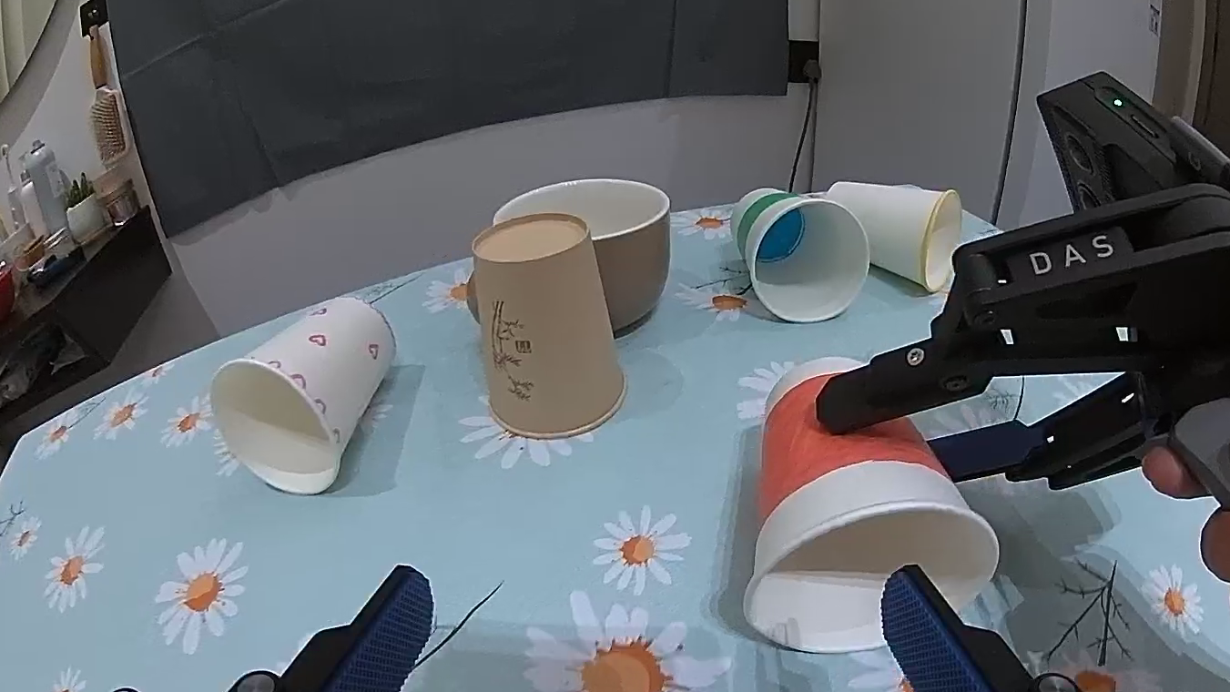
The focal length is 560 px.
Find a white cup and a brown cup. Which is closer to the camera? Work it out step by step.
White cup: at (289, 406), depth ≈ 21.1 cm
Brown cup: at (552, 369), depth ≈ 23.7 cm
Comparison: 21.1 < 23.7
Answer: white cup
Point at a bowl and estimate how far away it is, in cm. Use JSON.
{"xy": [637, 246], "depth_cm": 27.5}
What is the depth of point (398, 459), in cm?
24.6
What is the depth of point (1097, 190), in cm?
13.3
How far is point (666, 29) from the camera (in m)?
0.791
